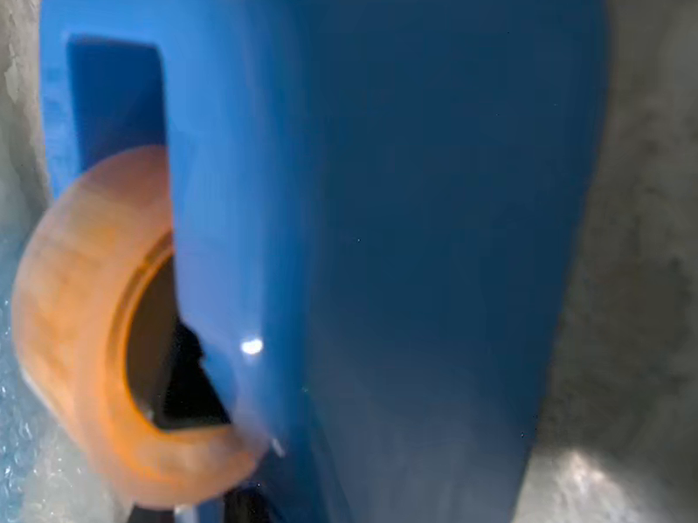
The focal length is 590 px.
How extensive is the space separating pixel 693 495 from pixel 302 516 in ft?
0.16

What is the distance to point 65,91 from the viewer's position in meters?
0.07

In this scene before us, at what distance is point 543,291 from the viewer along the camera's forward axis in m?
0.08

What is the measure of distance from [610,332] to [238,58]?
0.06 metres

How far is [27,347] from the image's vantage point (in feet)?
0.23

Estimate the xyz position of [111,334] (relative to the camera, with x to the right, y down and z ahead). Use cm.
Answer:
(-2.7, 0.8, 6.4)

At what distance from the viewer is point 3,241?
0.20m

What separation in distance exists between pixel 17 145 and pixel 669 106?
21.1 cm

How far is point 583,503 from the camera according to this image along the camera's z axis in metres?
0.10

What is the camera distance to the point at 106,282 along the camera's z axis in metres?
0.07

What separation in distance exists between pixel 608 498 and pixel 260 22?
0.08 m

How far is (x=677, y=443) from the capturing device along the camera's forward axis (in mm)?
88

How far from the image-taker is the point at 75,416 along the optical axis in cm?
6.7

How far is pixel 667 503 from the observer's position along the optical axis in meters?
0.09

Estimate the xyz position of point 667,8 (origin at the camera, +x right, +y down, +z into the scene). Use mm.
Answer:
(33, -26, 72)

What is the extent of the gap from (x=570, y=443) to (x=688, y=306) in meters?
0.03

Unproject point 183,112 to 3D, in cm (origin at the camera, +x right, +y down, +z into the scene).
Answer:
(-1.6, -1.3, 5.4)

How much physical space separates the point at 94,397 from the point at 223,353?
18 mm
